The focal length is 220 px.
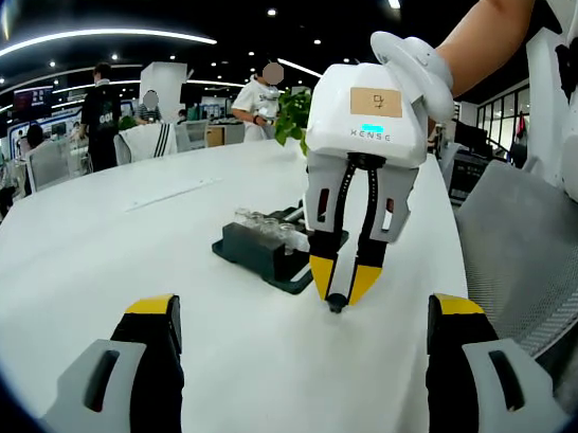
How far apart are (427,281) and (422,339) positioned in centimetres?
9.5

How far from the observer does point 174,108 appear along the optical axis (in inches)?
192.64

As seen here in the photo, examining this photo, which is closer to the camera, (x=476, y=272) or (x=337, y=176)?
(x=337, y=176)

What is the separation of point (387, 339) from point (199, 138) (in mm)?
3509

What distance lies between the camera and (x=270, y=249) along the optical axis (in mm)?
220

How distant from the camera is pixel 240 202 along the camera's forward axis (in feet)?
1.477

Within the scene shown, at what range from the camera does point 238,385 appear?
12.6cm

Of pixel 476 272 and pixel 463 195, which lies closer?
pixel 476 272

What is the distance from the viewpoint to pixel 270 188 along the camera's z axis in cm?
54.0

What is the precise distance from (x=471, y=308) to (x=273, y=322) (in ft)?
0.527

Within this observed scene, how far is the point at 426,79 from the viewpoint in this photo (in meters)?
0.077

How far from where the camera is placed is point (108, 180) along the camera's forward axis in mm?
598

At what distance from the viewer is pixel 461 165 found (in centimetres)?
218.4

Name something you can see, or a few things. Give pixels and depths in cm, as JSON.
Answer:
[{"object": "dark vise", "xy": [260, 254], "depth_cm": 23.0}]

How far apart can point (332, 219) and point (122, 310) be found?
0.754 feet

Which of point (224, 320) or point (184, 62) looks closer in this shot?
point (224, 320)

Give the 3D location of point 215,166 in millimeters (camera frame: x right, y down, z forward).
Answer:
(-263, -174, 754)

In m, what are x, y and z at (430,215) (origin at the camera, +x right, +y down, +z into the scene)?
(0.301, 0.002, 0.412)
